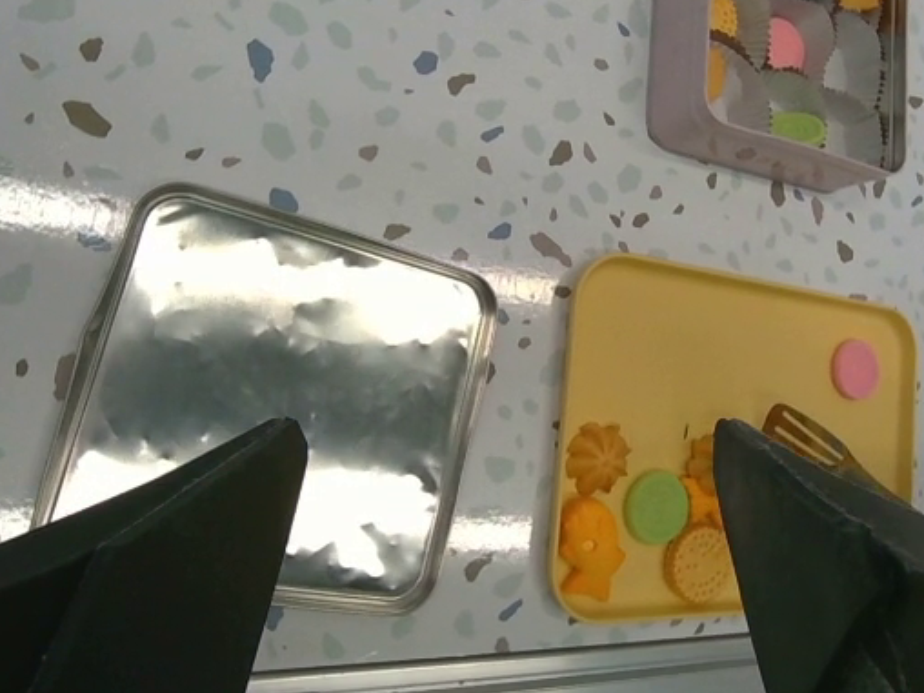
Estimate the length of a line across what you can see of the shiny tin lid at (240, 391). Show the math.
Physical size ≈ 19.1 cm
Edges: (82, 345), (462, 457)
Apparent size = sqrt((462 - 82)^2 + (457 - 345)^2) = 396 px
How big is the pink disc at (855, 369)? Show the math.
Physical size ≈ 4.5 cm
Edges: (855, 339), (855, 399)
Apparent size = 399 - 339 = 60 px
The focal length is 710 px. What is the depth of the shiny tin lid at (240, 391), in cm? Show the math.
Distance = focal length * physical size / apparent size = 710 * 19.1 / 396 = 34.2 cm
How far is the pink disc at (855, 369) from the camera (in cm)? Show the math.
Distance = focal length * physical size / apparent size = 710 * 4.5 / 60 = 53.2 cm
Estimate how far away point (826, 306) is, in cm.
52.3
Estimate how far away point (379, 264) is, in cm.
37.9
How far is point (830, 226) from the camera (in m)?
0.53
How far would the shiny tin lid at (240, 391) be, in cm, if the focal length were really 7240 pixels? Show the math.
Distance = focal length * physical size / apparent size = 7240 * 19.1 / 396 = 349.2 cm
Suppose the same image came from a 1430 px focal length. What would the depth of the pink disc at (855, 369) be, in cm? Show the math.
Distance = focal length * physical size / apparent size = 1430 * 4.5 / 60 = 107.2 cm
